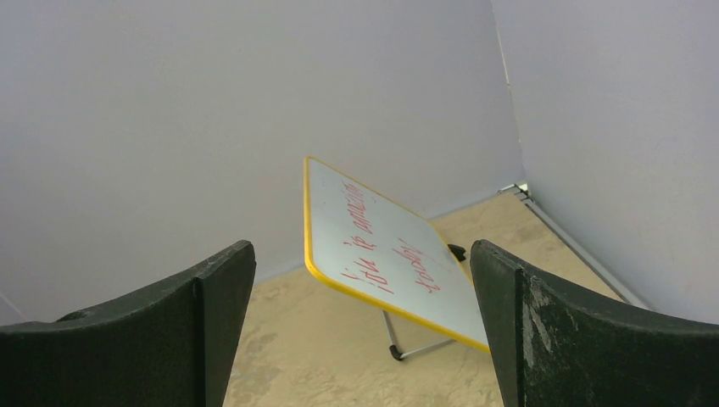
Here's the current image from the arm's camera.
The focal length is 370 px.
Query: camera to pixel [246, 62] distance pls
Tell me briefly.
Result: 64.3 centimeters.
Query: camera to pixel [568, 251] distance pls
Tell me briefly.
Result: 54.7 centimeters.
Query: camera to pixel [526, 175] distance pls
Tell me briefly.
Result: 75.6 centimeters.
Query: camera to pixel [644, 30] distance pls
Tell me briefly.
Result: 32.0 centimeters.
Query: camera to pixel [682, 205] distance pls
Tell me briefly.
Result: 35.0 centimeters.
